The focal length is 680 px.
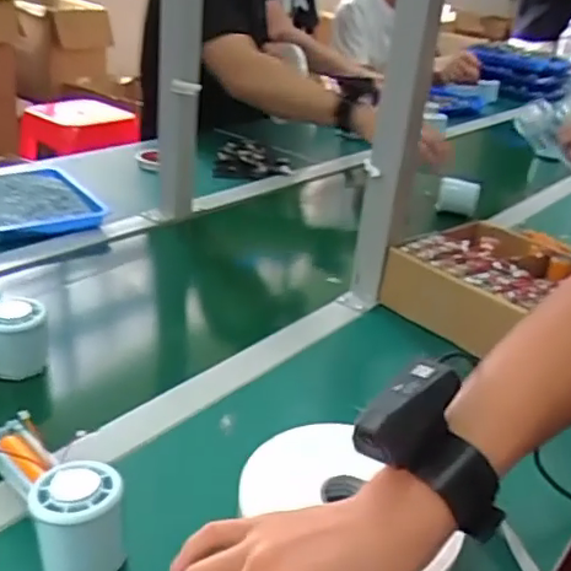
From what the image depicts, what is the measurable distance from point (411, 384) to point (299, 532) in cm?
10.2

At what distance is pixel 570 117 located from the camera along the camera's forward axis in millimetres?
1023

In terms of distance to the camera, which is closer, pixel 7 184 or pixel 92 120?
pixel 7 184

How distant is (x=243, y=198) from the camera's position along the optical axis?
1131 millimetres

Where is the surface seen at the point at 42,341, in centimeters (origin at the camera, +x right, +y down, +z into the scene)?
(-22.4, 5.2, 62.3)

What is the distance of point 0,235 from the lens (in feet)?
2.788

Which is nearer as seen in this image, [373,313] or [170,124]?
[373,313]

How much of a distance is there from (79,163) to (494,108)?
4.630 ft

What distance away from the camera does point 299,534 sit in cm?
36.3

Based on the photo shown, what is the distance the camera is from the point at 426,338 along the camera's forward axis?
771mm

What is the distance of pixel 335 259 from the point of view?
56.62 inches

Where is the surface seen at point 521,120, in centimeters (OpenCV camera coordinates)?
(36.7, -25.6, 107.8)

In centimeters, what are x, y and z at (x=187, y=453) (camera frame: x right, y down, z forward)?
(-8.1, 13.9, 56.3)

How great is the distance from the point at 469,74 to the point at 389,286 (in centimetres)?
171.6

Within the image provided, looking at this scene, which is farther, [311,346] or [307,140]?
[307,140]

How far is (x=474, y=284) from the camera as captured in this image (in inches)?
29.49

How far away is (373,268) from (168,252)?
1.268 feet

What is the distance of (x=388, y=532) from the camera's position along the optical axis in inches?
14.48

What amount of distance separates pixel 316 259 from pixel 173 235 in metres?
0.455

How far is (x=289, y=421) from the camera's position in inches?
24.25

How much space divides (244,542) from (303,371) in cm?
30.8

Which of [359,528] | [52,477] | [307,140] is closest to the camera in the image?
[359,528]

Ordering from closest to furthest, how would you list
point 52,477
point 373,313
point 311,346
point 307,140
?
point 52,477 < point 311,346 < point 373,313 < point 307,140
